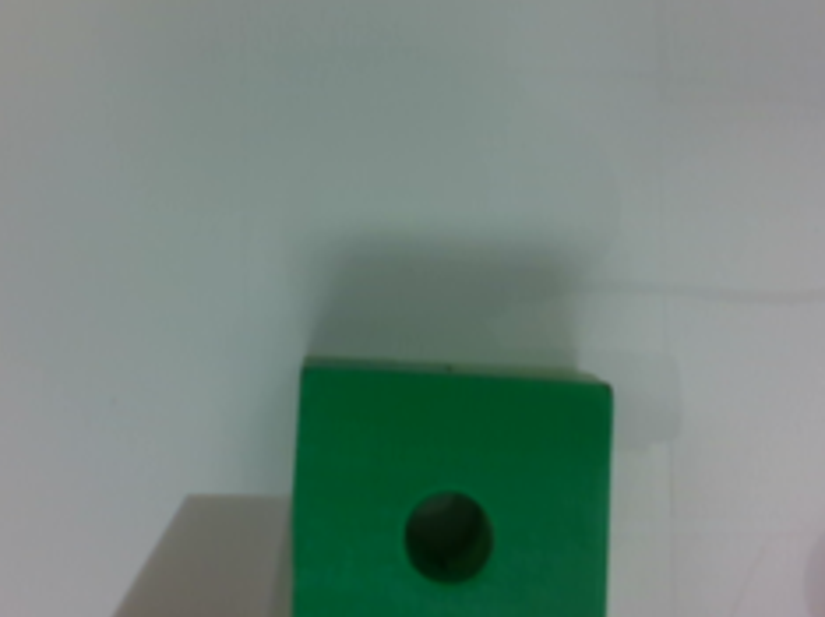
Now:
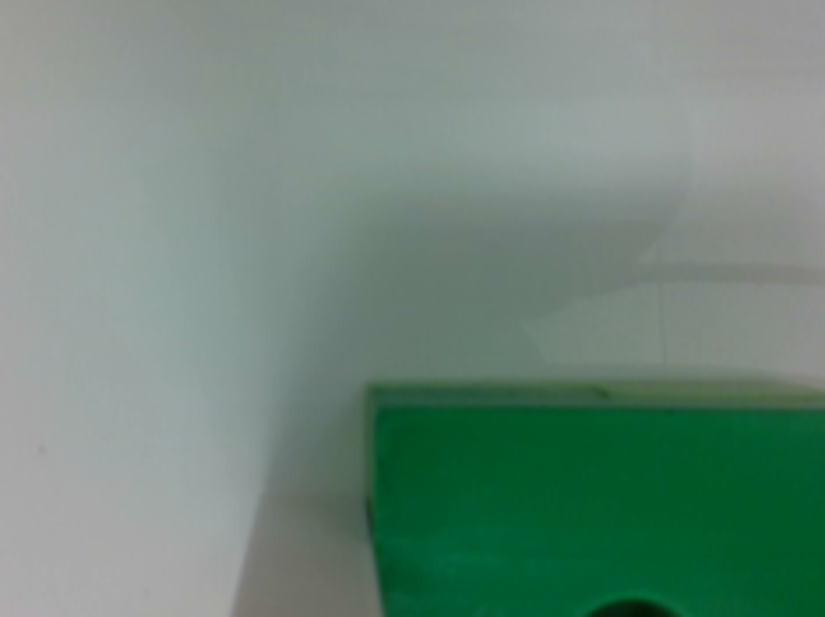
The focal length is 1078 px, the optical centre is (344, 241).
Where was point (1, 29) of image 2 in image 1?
[91, 130]
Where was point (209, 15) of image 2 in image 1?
[223, 121]
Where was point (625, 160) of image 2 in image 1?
[488, 215]
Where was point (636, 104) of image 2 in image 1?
[495, 179]
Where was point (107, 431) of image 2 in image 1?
[155, 386]
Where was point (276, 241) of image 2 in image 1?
[264, 265]
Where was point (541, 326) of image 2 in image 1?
[433, 321]
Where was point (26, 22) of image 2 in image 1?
[107, 125]
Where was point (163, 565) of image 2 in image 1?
[190, 471]
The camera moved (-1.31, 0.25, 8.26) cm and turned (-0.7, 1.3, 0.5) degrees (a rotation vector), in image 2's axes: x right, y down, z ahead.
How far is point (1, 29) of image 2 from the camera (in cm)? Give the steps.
Same point in image 1: (91, 130)
Lens distortion: small
With the camera's turn undone = (91, 130) rotated by (0.7, -1.3, -0.5) degrees = (64, 118)
Parallax in y = 118 - 29 = 89 px
Pixels from centre = 118 - 241 = -123 px
Depth = (focal length * move down - pixels from centre * move ahead) / parallax = (1078 * 0.25 - (-123) * 8.26) / 89 = (269.5 - (-1015.98)) / 89 = 1285.48 / 89 = 14.4 cm
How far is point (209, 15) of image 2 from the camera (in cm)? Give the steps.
Same point in image 1: (223, 121)
Lens distortion: small
With the camera's turn undone = (223, 121) rotated by (0.7, -1.3, -0.5) degrees = (197, 108)
Parallax in y = 108 - 15 = 93 px
Pixels from centre = 108 - 241 = -133 px
Depth = (focal length * move down - pixels from centre * move ahead) / parallax = (1078 * 0.25 - (-133) * 8.26) / 93 = (269.5 - (-1098.58)) / 93 = 1368.08 / 93 = 14.7 cm
